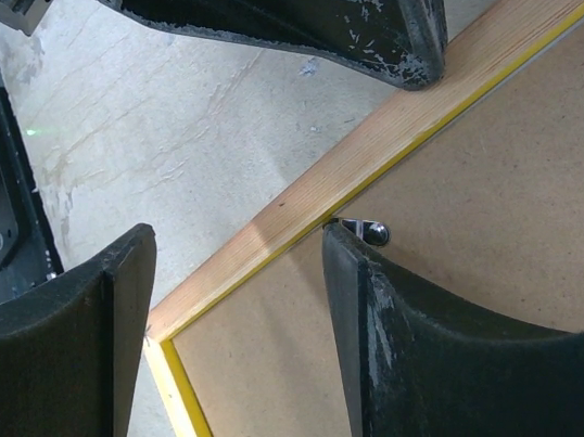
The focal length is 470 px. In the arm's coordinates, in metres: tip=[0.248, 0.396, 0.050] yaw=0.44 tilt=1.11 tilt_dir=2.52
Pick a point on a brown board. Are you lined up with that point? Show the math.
Brown board: pixel (537, 211)
Going straight down, the gripper lands at: (279, 228)
Gap right in the picture ≈ 0.077 m
Gap up in the picture ≈ 0.009 m
Picture right, in the arm's axes = (cos(yaw), sin(yaw)) = (cos(0.44), sin(0.44)) = (0.905, 0.426)
Picture up, in the arm's axes = (-sin(yaw), cos(yaw)) = (-0.426, 0.905)
Move = gap right × picture right + gap up × picture up = 0.077 × (0.905, 0.426) + 0.009 × (-0.426, 0.905) = (0.066, 0.041) m
Goal = tip + move = (0.248, 0.396) + (0.066, 0.041) = (0.314, 0.437) m
Distance to move = √(0.066² + 0.041²) = 0.078 m
Lined up (within 0.02 m)? 0.078 ≥ 0.02, so no
